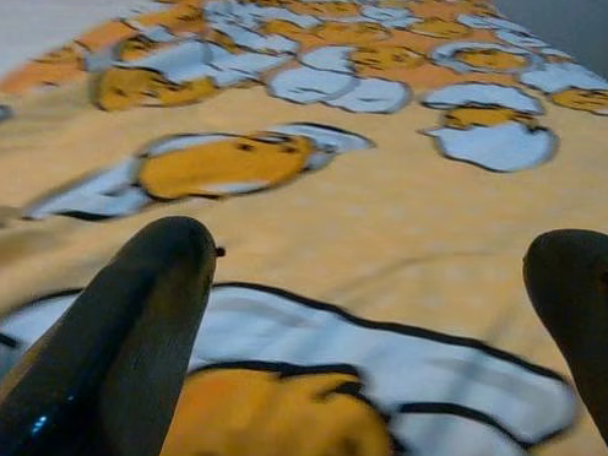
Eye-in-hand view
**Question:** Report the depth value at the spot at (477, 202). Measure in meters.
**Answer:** I'd say 0.379 meters.

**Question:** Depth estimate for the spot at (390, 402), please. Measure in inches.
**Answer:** Looks like 10.7 inches.

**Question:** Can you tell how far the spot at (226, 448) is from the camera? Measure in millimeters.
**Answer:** Maybe 266 millimeters.

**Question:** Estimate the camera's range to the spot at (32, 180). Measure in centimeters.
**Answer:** Its depth is about 39.3 centimeters.

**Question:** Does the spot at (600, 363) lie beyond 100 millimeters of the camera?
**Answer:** no

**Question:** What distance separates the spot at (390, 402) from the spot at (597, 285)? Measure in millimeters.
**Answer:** Best guess: 210 millimeters.

